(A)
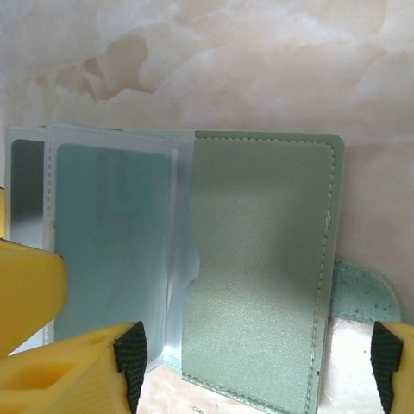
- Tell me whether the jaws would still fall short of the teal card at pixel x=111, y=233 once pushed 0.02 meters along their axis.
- Yes
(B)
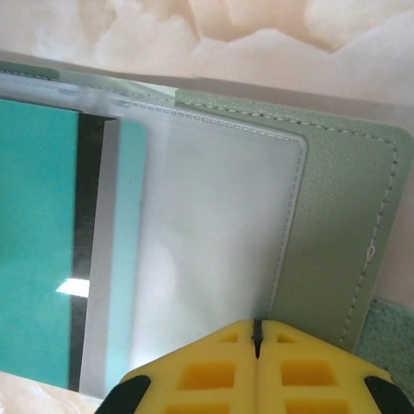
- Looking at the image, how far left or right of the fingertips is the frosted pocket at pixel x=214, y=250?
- 0.012 meters to the left
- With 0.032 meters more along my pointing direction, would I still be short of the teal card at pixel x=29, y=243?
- No
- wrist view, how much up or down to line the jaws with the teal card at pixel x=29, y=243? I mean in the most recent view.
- 0.021 meters up
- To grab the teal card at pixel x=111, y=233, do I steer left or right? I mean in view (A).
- Left
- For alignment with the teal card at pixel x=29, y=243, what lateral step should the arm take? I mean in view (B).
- 0.068 meters to the left
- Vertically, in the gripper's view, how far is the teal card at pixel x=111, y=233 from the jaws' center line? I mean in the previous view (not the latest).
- 0.015 meters up
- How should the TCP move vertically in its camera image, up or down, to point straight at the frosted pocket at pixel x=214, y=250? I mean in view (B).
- Up
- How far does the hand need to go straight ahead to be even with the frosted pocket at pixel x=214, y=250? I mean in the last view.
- 0.008 meters
